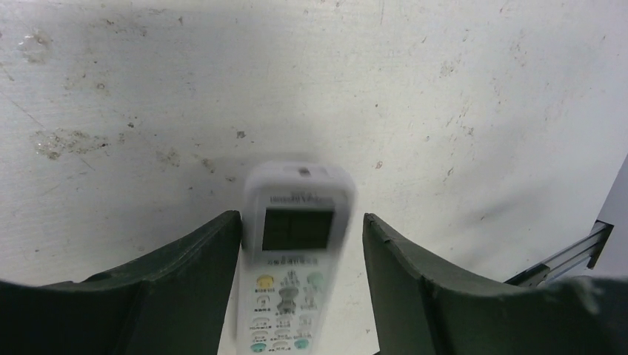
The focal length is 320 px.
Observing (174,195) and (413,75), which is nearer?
(174,195)

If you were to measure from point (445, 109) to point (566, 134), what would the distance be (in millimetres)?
209

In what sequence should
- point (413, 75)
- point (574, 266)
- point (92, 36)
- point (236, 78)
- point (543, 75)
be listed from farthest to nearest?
1. point (574, 266)
2. point (543, 75)
3. point (413, 75)
4. point (236, 78)
5. point (92, 36)

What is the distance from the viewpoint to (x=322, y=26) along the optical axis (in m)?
0.150

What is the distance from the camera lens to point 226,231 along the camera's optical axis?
0.408ft

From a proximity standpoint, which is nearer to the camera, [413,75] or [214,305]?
[214,305]

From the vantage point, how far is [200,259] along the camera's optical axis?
0.319 feet

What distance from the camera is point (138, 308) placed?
0.064 meters

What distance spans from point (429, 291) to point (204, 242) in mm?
68

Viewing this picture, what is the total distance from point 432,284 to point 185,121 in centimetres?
11.4

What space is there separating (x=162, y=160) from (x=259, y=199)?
0.147 feet

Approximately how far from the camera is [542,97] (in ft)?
0.909

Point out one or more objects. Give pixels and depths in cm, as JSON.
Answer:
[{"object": "remote", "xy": [287, 285], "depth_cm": 15.9}]

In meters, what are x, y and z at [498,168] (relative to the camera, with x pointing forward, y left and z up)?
(0.283, -0.166, 0.012)

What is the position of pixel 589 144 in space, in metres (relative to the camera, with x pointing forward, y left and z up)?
(0.371, -0.325, 0.043)

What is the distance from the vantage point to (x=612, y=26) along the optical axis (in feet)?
0.962

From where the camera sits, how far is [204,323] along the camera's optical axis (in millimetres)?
102

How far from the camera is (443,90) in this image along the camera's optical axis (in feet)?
0.684
